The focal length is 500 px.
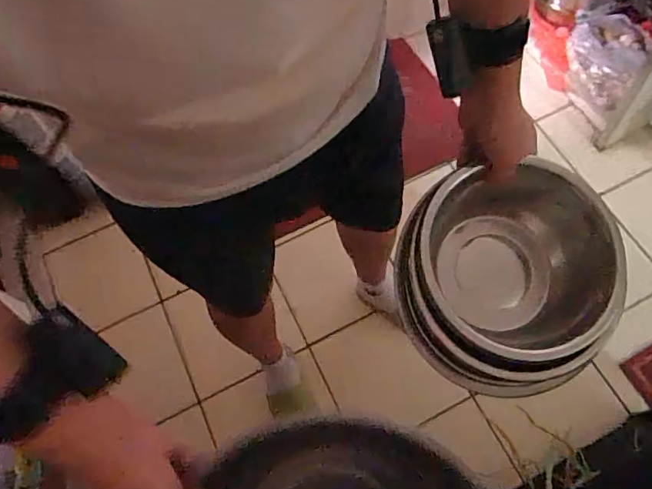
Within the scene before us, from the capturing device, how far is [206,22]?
0.829 ft

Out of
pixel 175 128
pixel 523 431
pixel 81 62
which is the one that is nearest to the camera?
pixel 81 62

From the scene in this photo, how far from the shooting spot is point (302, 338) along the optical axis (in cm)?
131.4

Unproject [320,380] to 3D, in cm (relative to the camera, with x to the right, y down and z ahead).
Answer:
(-1.3, 34.5, 126.0)

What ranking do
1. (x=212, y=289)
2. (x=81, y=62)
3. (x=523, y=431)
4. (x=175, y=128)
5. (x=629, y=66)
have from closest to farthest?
(x=81, y=62)
(x=175, y=128)
(x=212, y=289)
(x=523, y=431)
(x=629, y=66)

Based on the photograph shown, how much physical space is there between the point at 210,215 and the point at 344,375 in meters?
0.817

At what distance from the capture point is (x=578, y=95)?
1.453m

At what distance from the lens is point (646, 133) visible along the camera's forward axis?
1349 millimetres

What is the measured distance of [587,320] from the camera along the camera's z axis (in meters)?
0.561

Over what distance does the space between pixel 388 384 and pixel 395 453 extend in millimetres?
790

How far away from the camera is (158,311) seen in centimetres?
137.9

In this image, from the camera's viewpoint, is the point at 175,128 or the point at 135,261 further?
the point at 135,261

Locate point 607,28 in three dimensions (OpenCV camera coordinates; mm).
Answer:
(844, -644, 1475)

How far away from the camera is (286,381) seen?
4.084 ft

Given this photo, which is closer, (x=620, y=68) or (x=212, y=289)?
(x=212, y=289)

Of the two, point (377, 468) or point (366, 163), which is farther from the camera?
point (366, 163)

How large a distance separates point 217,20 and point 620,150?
147.1 centimetres

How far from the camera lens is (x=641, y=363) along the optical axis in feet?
4.152

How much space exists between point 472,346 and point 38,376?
929mm

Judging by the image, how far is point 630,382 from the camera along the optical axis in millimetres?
1206

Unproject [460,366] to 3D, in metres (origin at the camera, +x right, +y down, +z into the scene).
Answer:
(0.154, 0.140, 0.558)

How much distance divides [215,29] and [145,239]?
49.3cm

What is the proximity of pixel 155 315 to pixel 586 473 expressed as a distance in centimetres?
109.8
